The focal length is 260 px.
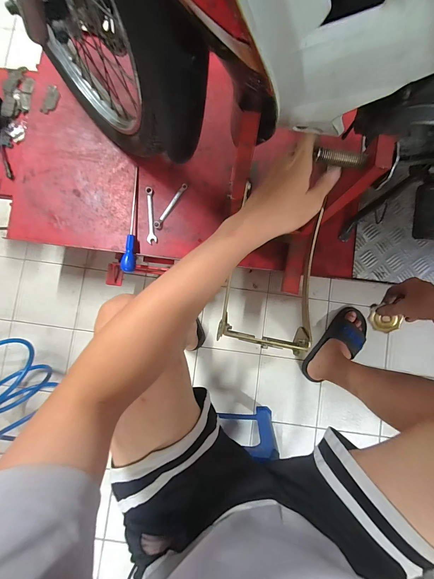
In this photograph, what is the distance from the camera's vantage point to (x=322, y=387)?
83.2cm

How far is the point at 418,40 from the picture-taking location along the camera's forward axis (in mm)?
295

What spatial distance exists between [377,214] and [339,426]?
2.081 feet

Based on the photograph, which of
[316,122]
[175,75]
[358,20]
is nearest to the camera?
[358,20]

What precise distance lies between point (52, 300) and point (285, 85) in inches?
32.73

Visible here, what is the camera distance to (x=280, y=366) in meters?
0.835

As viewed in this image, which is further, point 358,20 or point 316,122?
point 316,122

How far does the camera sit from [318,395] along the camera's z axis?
82.9 centimetres

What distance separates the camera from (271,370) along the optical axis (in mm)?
835

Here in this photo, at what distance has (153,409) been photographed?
32.9cm

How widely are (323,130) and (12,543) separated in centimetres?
60.6

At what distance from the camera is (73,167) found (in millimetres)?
674

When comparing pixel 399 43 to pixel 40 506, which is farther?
pixel 399 43

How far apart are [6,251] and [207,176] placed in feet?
2.220

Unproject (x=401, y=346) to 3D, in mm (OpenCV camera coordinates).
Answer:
(588, 181, 842)

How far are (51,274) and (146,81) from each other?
686 millimetres

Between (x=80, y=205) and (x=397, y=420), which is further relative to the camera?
(x=80, y=205)

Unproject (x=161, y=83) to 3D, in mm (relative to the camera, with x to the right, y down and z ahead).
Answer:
(-75, -278, 356)

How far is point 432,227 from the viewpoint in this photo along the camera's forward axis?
1.490 ft

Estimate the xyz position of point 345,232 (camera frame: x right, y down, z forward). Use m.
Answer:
(0.333, -0.149, 0.683)

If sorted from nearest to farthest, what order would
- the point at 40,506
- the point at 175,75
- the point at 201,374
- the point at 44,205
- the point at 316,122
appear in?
the point at 40,506, the point at 175,75, the point at 316,122, the point at 44,205, the point at 201,374

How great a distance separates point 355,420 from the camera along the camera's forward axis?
811 mm

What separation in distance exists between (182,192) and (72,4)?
0.359 metres
